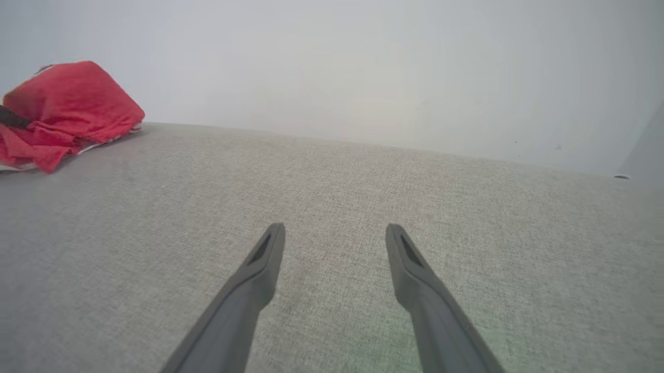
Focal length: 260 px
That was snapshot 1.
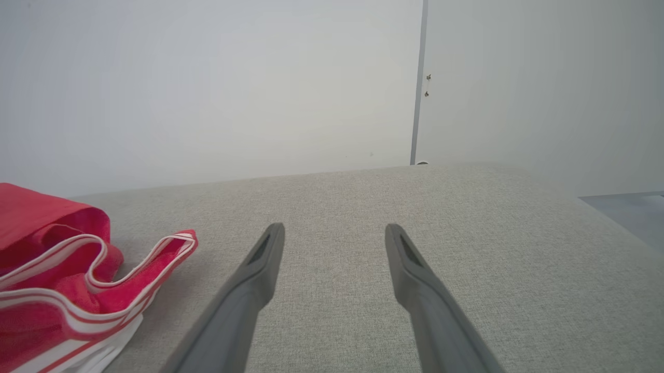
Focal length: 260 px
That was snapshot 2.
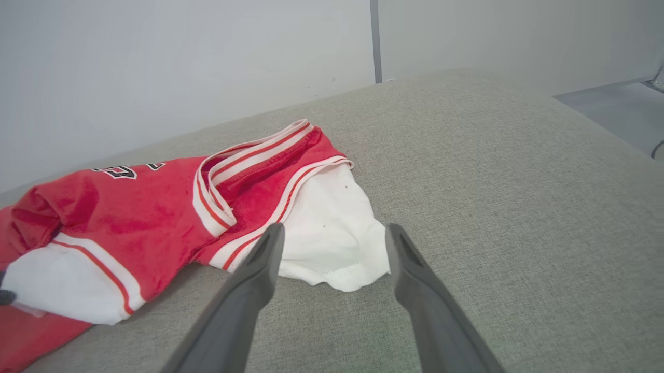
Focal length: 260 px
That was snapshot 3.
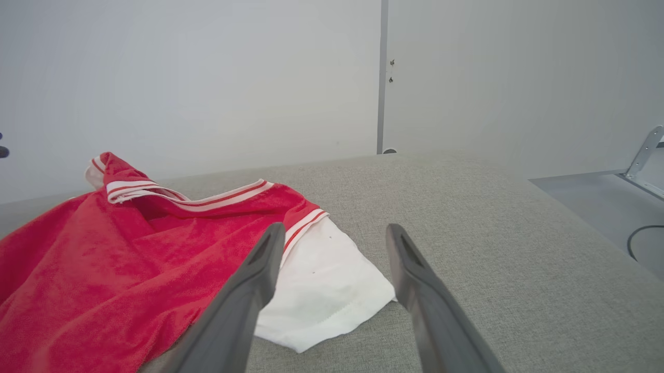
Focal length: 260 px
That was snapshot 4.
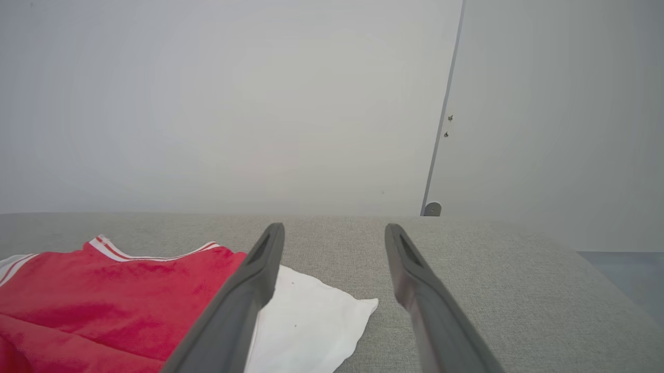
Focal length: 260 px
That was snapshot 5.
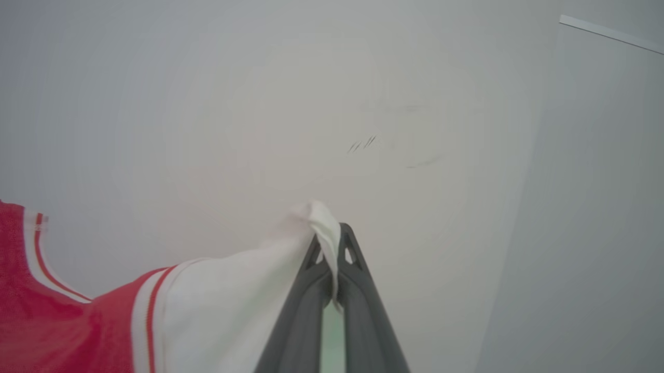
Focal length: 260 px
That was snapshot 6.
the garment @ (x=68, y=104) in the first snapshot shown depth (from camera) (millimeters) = 298
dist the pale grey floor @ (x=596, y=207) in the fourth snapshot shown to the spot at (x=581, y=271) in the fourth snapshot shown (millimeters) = 894
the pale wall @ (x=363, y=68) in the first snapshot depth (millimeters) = 444
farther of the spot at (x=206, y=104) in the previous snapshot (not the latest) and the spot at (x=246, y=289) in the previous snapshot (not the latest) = spot at (x=206, y=104) in the previous snapshot (not the latest)
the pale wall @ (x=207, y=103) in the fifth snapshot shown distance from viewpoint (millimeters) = 505
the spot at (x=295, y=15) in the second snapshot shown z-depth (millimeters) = 492
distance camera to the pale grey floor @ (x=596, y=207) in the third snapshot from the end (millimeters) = 830
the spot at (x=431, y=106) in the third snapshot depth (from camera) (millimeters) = 325
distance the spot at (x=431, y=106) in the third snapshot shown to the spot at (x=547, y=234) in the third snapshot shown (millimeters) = 200
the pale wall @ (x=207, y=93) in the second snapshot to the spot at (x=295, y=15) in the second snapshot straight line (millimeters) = 245
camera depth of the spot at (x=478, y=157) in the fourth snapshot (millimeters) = 435
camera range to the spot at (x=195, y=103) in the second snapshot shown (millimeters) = 563
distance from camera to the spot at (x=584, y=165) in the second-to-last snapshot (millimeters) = 611
